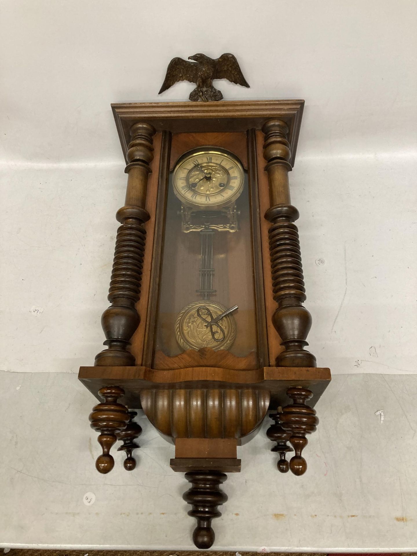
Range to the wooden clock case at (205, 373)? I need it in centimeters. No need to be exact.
approximately 114 cm

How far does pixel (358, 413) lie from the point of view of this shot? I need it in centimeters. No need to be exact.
approximately 133 cm

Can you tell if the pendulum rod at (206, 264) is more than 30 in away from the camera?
yes

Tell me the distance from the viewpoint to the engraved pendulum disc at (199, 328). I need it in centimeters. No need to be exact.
approximately 123 cm

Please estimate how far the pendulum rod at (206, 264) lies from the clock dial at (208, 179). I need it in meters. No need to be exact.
approximately 0.21 m

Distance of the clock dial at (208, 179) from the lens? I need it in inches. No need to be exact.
approximately 55 in

